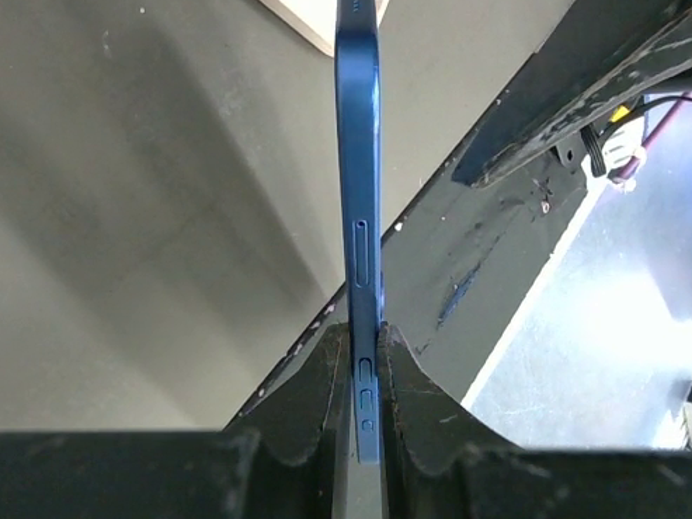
> Does point (148, 89) or point (618, 21) sit farther from the camera?
1: point (618, 21)
2: point (148, 89)
2
> the camera and the phone near (358, 185) less than 0.2 m apart?
1: Yes
2: No
1
> How far does the camera sit from point (416, 268)?
1: 0.455 m
2: 0.274 m
3: 0.757 m
2
> Guess how far point (402, 54) is from the lens.
1: 0.080 m
2: 0.045 m
3: 0.141 m
4: 0.250 m
4
> 0.07 m — is point (107, 321) closer than that to the camera?
1: No
2: Yes
1
> Has point (91, 323) got more than 0.33 m of space between it and the camera?
1: Yes
2: No
2
